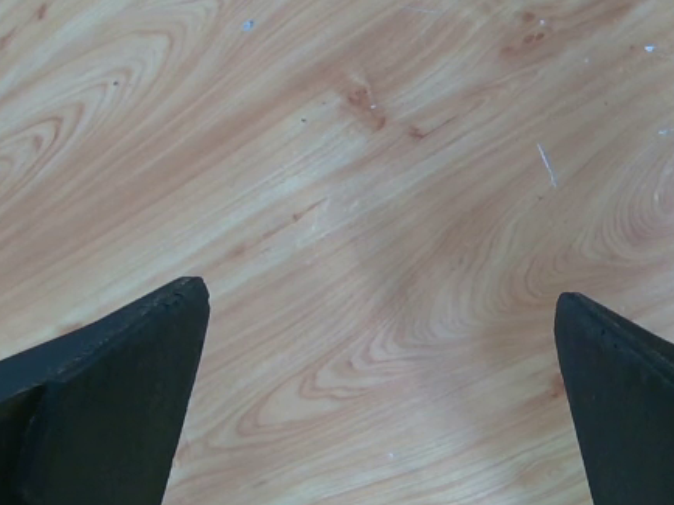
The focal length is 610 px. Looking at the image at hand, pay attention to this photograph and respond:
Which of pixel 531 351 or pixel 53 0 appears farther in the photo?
pixel 53 0

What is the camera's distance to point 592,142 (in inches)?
10.88

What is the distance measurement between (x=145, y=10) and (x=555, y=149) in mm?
240

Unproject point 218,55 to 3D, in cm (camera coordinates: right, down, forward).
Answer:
(-6.5, -10.9, 33.3)

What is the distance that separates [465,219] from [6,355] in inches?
11.23

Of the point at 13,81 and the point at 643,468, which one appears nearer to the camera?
the point at 643,468

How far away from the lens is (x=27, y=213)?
0.37 m

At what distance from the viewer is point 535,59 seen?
28.3 centimetres

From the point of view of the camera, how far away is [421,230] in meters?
0.30

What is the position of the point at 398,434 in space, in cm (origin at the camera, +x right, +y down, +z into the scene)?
(3.1, 9.1, 30.9)

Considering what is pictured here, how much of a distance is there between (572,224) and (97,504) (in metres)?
0.24

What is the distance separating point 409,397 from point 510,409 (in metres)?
0.05

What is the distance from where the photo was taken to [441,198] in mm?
298

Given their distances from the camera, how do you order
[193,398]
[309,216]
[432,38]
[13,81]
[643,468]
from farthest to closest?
[13,81] > [193,398] > [309,216] > [432,38] > [643,468]

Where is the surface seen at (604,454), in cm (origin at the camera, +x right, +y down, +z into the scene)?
(5.1, 3.8, 11.3)

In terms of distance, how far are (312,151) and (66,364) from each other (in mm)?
236

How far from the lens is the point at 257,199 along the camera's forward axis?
0.33m

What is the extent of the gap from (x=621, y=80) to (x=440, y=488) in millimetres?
216

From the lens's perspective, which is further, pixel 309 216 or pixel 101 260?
pixel 101 260

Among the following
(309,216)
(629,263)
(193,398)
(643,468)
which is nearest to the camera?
(643,468)

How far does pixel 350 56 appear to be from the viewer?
31.1 cm

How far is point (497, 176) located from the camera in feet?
0.95

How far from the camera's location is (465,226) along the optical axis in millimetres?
296
